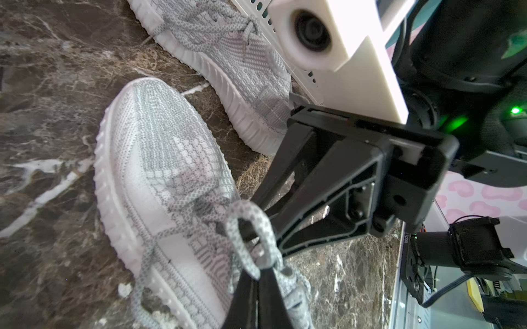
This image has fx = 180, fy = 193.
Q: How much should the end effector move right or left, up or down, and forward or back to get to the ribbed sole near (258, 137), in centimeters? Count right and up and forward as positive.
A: 0.2, 2.2, 12.6
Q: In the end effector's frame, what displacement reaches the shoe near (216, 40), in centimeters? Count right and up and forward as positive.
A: -3.5, 10.6, 12.8
